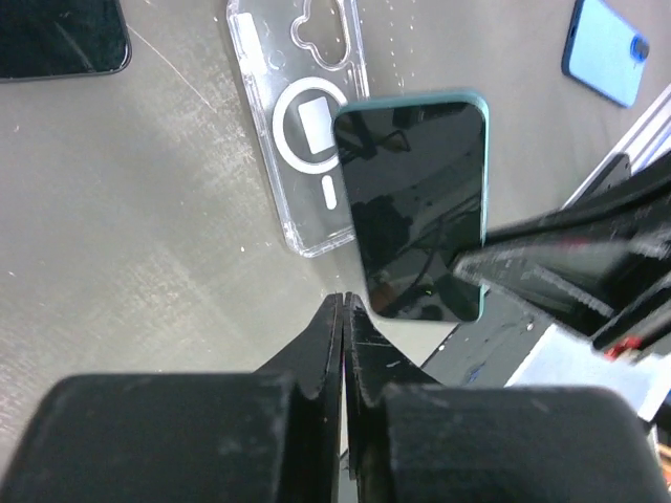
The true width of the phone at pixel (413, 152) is 7 cm.
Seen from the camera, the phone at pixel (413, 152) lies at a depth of 19 cm.
